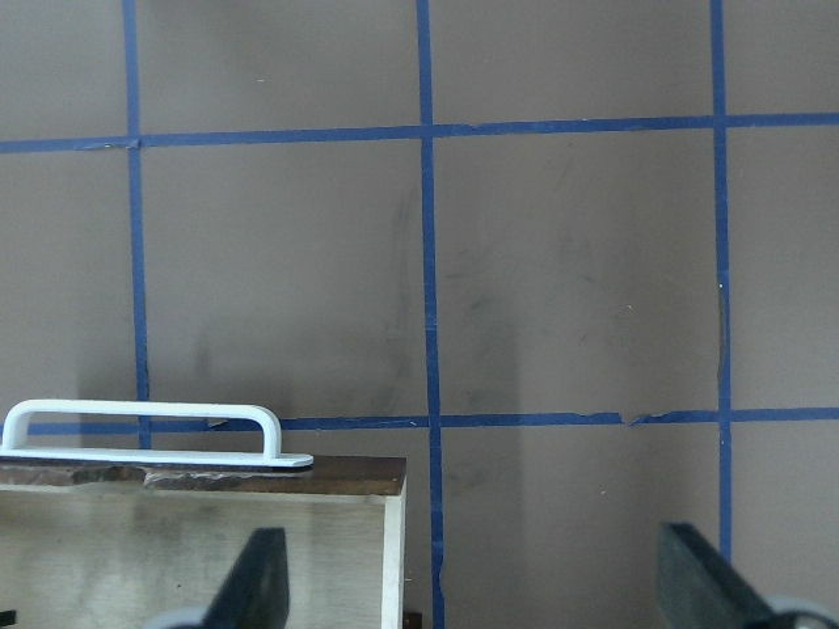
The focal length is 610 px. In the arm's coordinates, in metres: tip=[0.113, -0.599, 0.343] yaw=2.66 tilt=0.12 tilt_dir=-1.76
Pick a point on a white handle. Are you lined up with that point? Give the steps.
White handle: at (16, 429)
Spot straight below the gripper: (453, 392)
Offset right in the picture ~ -0.258 m
Offset up in the picture ~ -0.001 m
Picture right, in the arm's axes = (cos(yaw), sin(yaw)) = (cos(2.66), sin(2.66)) = (-0.886, 0.463)
Picture up, in the arm's axes = (-sin(yaw), cos(yaw)) = (-0.463, -0.886)
Move = offset right * picture right + offset up * picture up = -0.258 * (-0.886, 0.463) + (-0.001) * (-0.463, -0.886) = (0.229, -0.119) m
New position = tip + move = (0.113, -0.599) + (0.229, -0.119) = (0.342, -0.718) m
Distance to move = sqrt(0.229**2 + (-0.119)**2) = 0.258 m
Lined up (within 0.02 m)? 0.258 >= 0.02, so no
